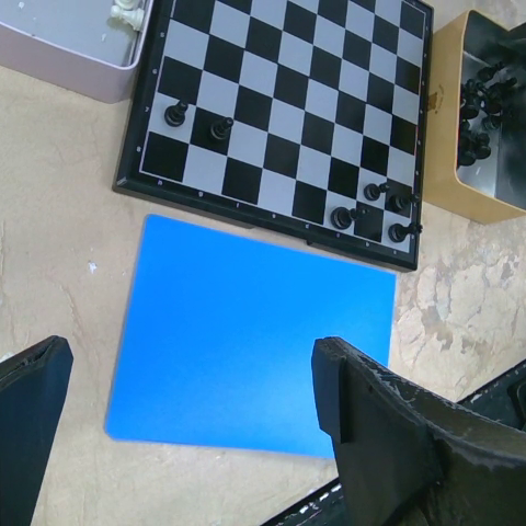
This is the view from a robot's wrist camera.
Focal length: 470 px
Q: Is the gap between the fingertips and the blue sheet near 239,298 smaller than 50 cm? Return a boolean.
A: True
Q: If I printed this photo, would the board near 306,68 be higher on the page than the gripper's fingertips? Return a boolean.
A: True
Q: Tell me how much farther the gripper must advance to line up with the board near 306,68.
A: Around 31.9 cm
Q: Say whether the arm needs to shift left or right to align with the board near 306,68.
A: Right
